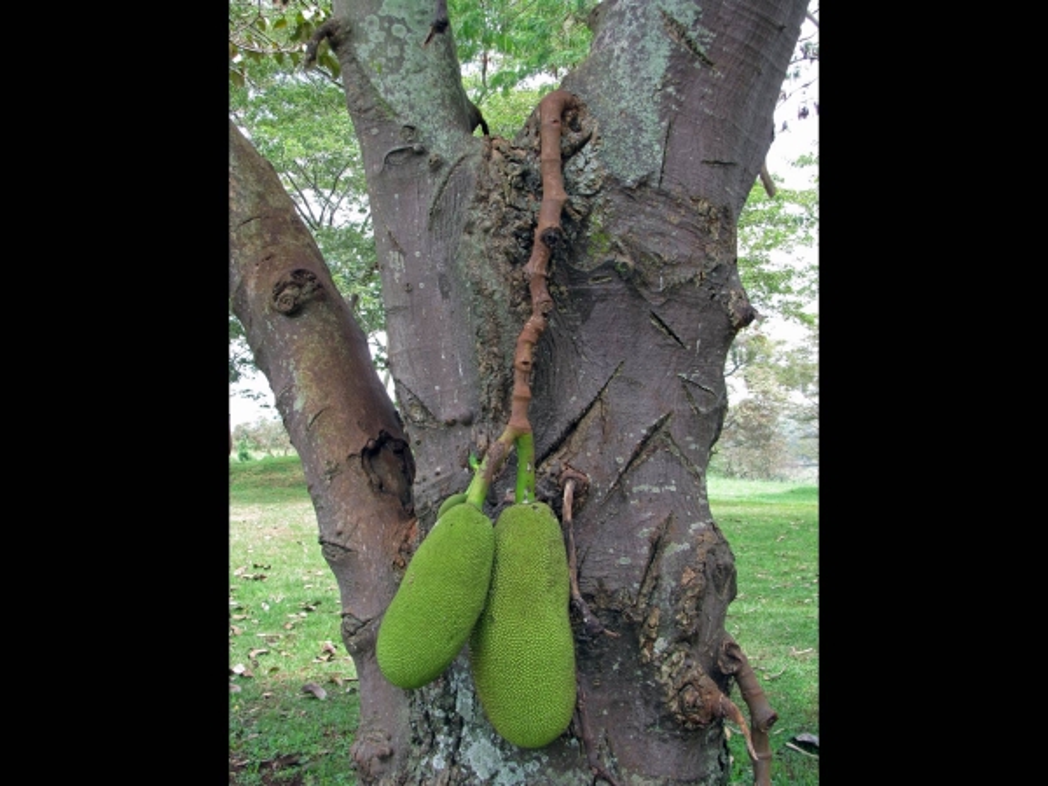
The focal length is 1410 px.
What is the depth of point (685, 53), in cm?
242.5
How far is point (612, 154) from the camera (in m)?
2.395
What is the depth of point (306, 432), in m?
2.762
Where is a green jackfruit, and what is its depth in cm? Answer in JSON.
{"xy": [526, 631], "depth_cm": 204.2}
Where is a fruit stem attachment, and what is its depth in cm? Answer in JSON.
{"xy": [537, 311], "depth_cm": 221.0}
